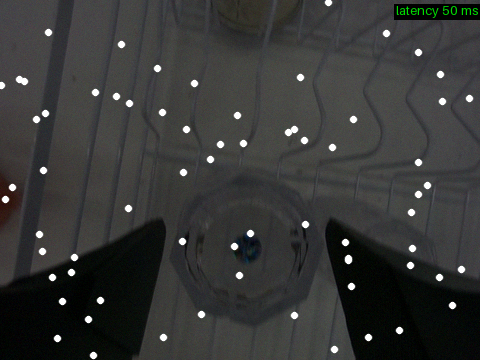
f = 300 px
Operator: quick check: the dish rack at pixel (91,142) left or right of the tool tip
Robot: left
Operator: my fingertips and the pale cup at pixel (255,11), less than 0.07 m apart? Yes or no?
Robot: no
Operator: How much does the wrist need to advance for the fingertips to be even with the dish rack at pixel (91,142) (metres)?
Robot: 0.095 m
